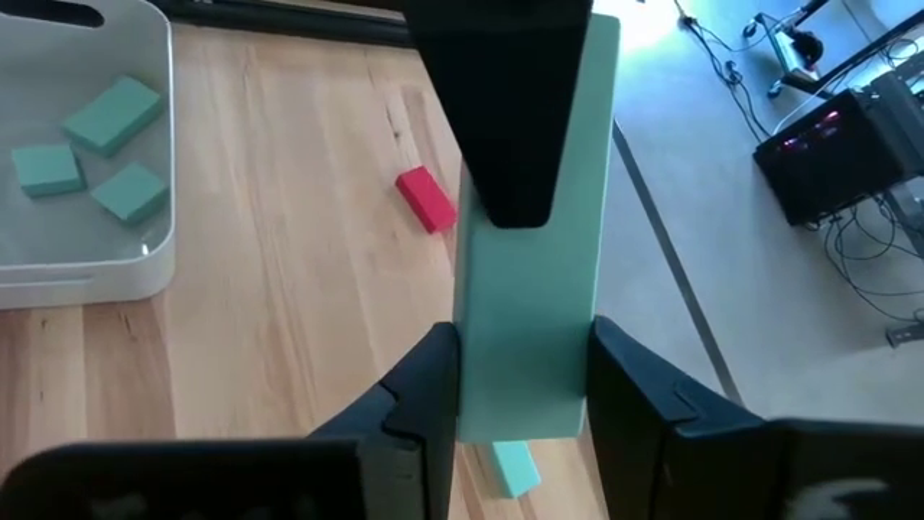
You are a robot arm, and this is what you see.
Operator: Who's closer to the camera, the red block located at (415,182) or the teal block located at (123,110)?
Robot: teal block
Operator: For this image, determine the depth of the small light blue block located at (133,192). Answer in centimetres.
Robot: 32
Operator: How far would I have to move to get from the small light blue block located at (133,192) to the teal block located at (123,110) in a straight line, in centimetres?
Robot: 7
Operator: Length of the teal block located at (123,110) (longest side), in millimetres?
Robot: 63
